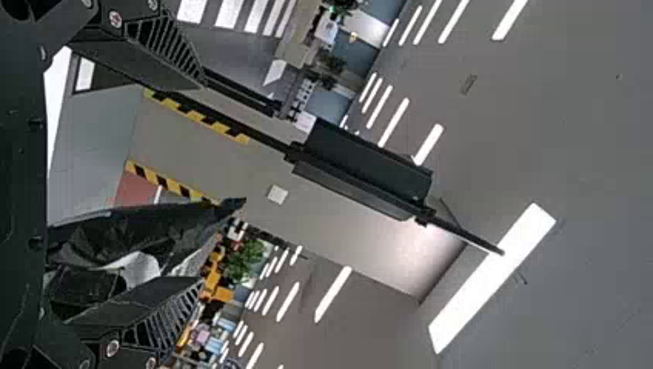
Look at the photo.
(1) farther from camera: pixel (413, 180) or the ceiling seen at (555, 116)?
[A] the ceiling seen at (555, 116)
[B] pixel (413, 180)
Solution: [A]
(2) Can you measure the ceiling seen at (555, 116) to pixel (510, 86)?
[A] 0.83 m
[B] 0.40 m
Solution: [A]
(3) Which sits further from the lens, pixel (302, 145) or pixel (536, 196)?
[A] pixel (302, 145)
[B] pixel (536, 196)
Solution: [B]
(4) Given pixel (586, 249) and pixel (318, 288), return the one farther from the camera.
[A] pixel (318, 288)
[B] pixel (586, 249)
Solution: [A]
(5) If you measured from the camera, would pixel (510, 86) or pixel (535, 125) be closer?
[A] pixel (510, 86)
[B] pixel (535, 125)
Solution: [B]
